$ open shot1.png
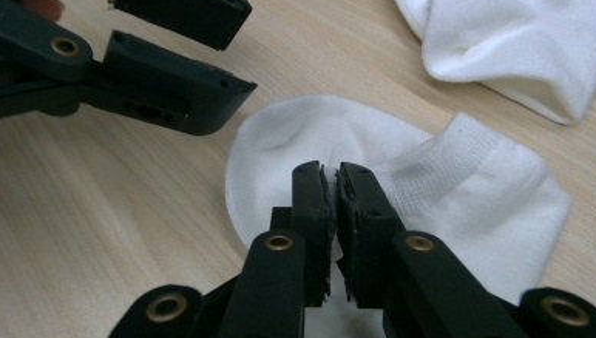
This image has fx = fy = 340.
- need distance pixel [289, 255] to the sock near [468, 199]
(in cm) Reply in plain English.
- Approximately 6.7 centimetres.
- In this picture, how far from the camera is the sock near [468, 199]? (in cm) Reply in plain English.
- I'd estimate 10.3 centimetres.
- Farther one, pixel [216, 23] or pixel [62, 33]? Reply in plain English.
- Pixel [216, 23] lies farther out.
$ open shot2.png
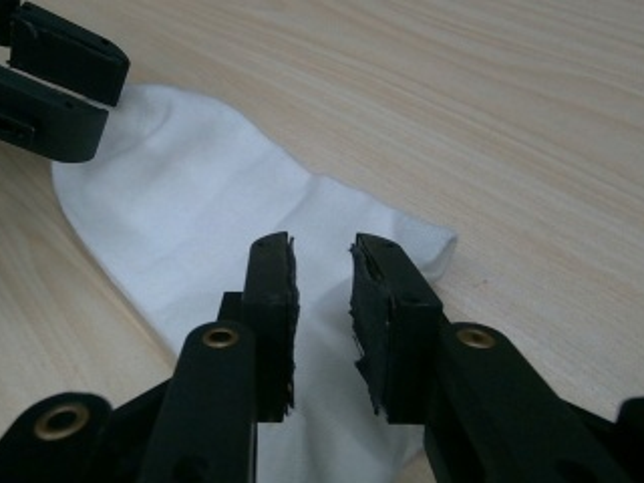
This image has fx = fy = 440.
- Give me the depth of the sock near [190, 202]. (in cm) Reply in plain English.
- Its depth is about 17.0 centimetres.
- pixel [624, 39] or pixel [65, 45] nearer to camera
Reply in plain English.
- Pixel [65, 45], I think.
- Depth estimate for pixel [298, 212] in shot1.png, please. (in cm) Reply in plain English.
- That's 7.5 centimetres.
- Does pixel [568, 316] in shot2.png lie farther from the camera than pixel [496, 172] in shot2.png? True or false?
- False.
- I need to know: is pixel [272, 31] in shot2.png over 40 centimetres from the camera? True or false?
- False.
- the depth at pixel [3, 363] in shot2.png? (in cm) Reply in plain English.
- Its depth is about 14.4 centimetres.
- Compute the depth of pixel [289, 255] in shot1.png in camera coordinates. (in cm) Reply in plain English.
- Close to 6.3 centimetres.
